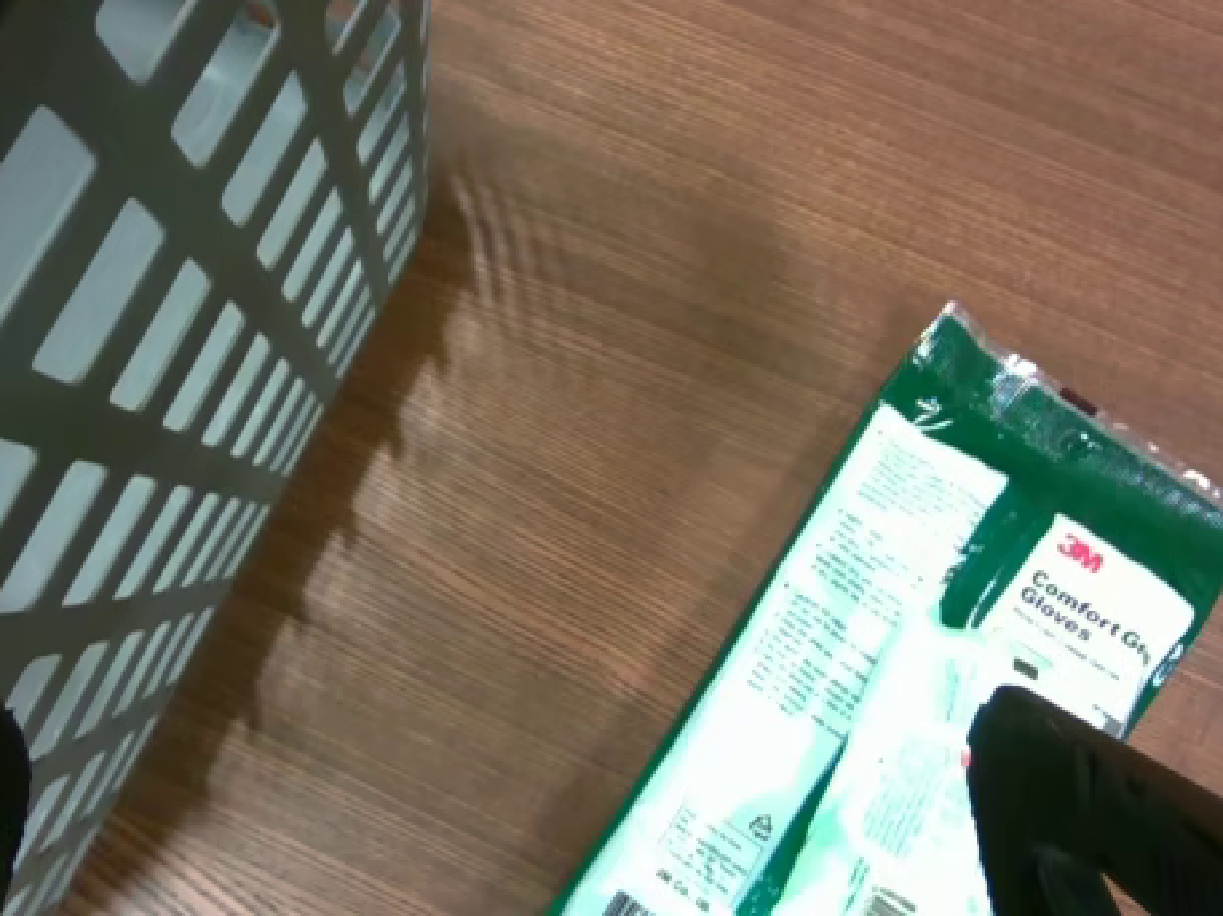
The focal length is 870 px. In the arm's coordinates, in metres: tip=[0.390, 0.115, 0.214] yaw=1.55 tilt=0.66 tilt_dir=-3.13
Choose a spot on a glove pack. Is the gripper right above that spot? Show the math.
Glove pack: pixel (946, 652)
Spot straight below the gripper: (531, 653)
Offset right in the picture ≈ 0.134 m
Offset up in the picture ≈ 0.003 m
Picture right, in the arm's axes = (cos(yaw), sin(yaw)) = (cos(1.55), sin(1.55)) = (0.021, 1.000)
Picture up, in the arm's axes = (-sin(yaw), cos(yaw)) = (-1.000, 0.021)
Move = offset right × picture right + offset up × picture up = 0.134 × (0.021, 1.000) + 0.003 × (-1.000, 0.021) = (0.000, 0.134) m
Goal = tip + move = (0.390, 0.115) + (0.000, 0.134) = (0.390, 0.249) m
Length of the move = √(0.000² + 0.134²) = 0.134 m
Lined up (within 0.02 m)? 0.134 ≥ 0.02, so no
